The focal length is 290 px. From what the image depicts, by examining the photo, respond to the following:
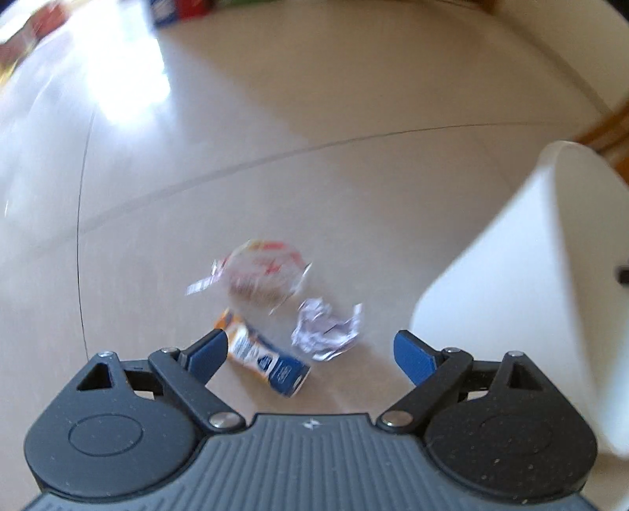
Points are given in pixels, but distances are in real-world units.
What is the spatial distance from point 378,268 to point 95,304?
15.71 inches

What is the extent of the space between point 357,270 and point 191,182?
0.279 metres

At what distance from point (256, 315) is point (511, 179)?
0.545 m

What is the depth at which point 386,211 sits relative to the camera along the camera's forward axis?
40.9 cm

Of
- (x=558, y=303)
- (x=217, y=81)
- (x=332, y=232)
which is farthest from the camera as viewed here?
(x=217, y=81)

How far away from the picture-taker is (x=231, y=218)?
38.7cm

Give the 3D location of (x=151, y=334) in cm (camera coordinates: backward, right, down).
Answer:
(-31.8, -20.1, 8.9)

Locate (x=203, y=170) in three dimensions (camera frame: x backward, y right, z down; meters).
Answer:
(-0.418, -0.169, -0.147)

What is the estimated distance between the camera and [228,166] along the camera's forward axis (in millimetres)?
423

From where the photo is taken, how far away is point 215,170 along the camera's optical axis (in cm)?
41.8

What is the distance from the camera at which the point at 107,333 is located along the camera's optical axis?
0.312 metres

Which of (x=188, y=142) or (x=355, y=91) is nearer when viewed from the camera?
(x=188, y=142)

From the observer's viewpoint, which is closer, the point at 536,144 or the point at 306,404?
the point at 306,404

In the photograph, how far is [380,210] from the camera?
40.9 cm

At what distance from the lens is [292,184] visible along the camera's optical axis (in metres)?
0.415

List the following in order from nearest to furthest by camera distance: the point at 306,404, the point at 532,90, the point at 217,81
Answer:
the point at 306,404 < the point at 217,81 < the point at 532,90

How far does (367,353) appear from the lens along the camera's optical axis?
1.085ft

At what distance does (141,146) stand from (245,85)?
24.4cm

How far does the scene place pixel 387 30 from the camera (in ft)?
2.253

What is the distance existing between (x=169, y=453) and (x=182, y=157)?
1.555 ft

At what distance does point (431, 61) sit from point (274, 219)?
689 millimetres

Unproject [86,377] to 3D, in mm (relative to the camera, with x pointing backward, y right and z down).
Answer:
(-67, -73, 37)

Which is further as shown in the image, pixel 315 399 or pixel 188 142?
pixel 188 142
